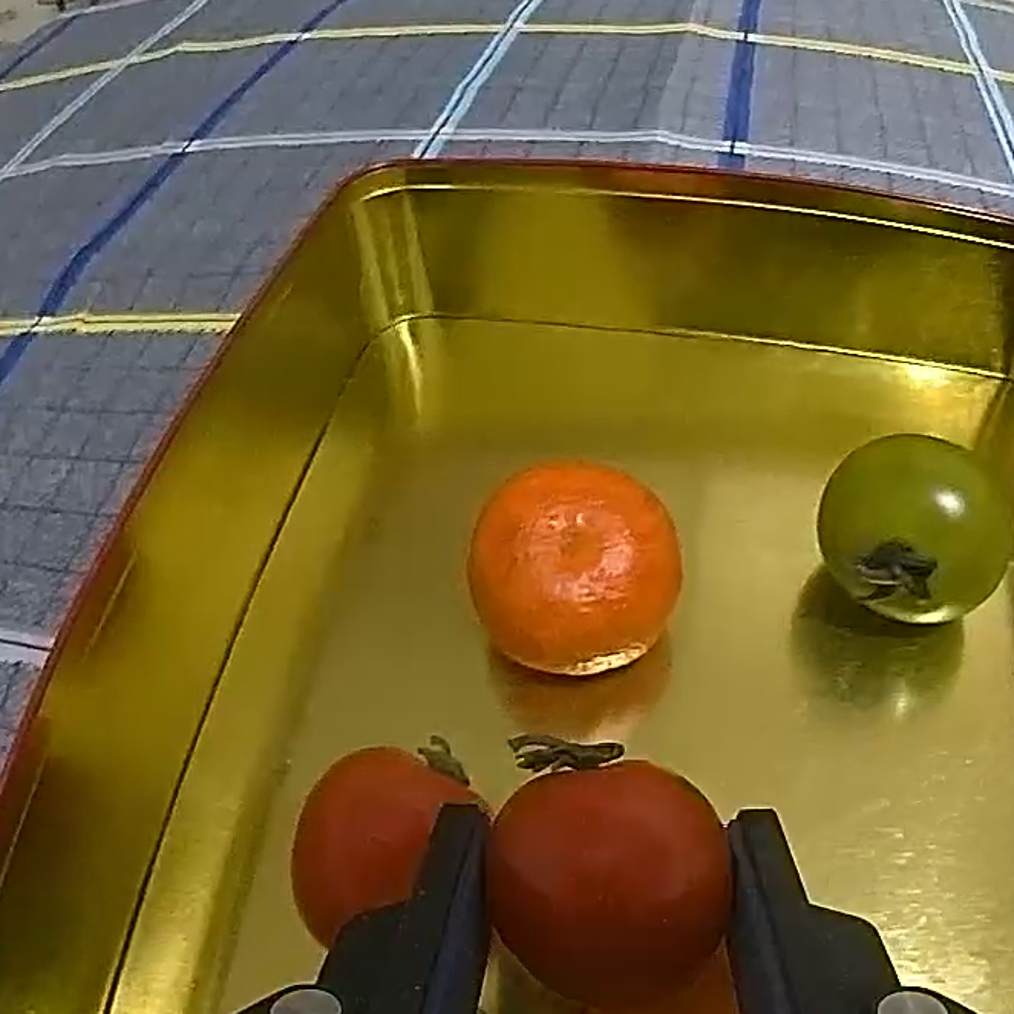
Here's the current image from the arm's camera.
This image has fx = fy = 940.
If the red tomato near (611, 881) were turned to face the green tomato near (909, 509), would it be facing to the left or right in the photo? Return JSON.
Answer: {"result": "right"}
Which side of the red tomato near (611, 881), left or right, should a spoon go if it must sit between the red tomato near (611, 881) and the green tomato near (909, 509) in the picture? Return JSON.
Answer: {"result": "right"}
